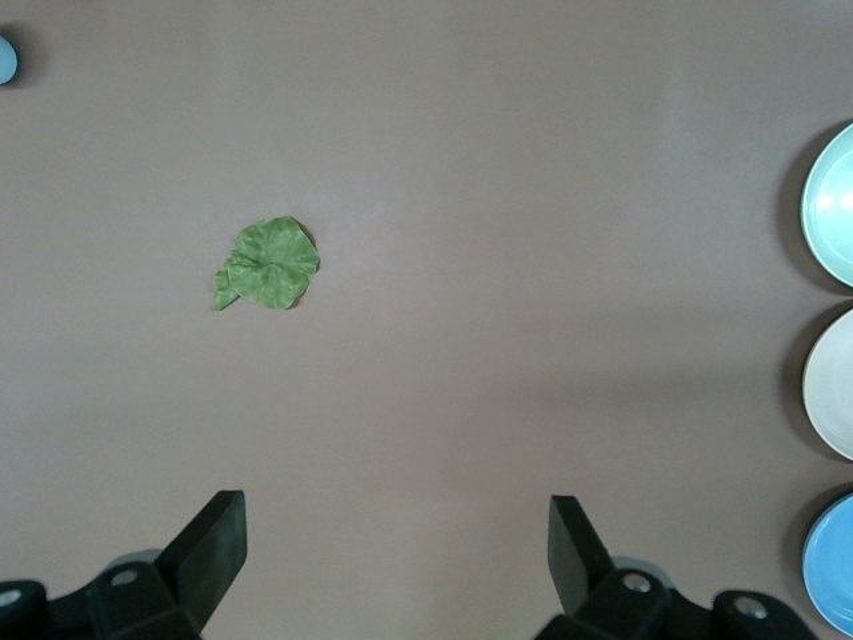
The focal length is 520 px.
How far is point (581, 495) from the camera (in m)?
0.64
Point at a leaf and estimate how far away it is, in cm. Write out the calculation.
Location: (271, 266)
Edge pixels: (225, 263), (318, 262)
Size in the image = √((318 - 225)² + (263 - 262)²) = 93 px
Physical size ≈ 11.6 cm
Depth = focal length · physical size / size in the image = 520 · 11.6 / 93 = 64.9 cm
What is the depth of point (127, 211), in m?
0.64
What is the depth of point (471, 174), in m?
0.60
